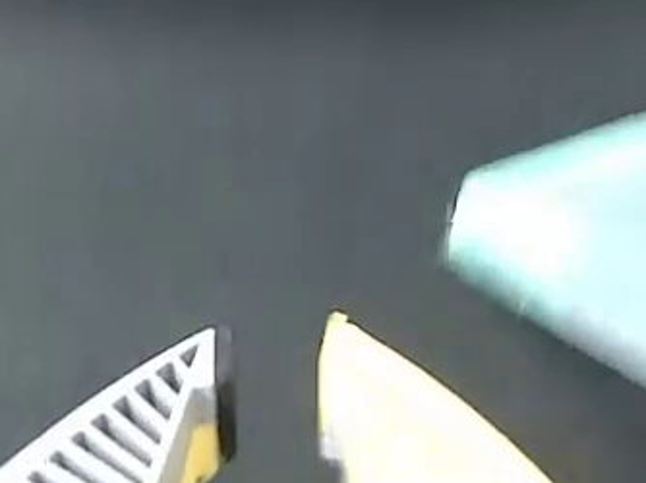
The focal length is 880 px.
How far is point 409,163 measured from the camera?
1.190ft

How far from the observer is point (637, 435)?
27.6 cm

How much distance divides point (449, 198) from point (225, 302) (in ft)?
0.32

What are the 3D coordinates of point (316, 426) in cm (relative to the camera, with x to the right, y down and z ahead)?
(-0.2, 5.9, 28.4)

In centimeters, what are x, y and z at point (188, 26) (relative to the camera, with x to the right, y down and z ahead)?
(-6.8, -10.9, 43.8)

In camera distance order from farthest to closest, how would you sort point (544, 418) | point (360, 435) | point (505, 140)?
point (505, 140)
point (544, 418)
point (360, 435)

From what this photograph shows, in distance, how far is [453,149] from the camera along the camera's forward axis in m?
0.37

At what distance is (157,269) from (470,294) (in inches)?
4.59

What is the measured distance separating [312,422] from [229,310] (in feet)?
0.18

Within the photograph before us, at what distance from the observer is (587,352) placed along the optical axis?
0.30 m

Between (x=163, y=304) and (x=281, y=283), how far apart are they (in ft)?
0.14

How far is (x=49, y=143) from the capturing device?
1.261ft

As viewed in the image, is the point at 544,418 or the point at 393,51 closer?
the point at 544,418

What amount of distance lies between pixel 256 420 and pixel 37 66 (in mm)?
232

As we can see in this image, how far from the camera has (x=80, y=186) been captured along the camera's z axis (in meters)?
0.36

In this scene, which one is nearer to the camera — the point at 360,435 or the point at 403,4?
the point at 360,435

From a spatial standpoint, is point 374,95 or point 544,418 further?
point 374,95

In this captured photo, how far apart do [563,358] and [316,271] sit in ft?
0.30

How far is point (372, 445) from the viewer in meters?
0.10

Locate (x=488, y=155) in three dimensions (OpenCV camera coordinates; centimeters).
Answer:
(6.7, -3.5, 36.1)

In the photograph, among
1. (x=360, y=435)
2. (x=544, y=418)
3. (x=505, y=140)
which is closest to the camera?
(x=360, y=435)

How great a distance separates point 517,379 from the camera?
0.957 ft

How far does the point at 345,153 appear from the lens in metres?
0.37
